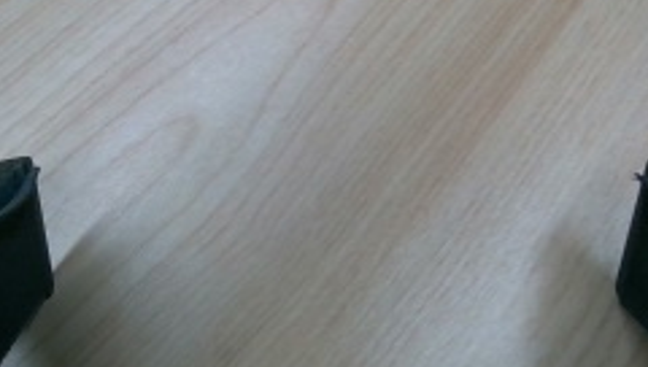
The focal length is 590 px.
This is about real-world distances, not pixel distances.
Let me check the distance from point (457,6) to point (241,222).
It comes to 6.2 cm.
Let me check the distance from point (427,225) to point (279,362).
It comes to 3.4 cm.
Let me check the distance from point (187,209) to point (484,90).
It comes to 5.9 cm.
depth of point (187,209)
That's 10.0 cm.
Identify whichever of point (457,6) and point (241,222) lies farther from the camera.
Point (457,6) is the more distant one.
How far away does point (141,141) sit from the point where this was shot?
Estimated at 10.4 cm.
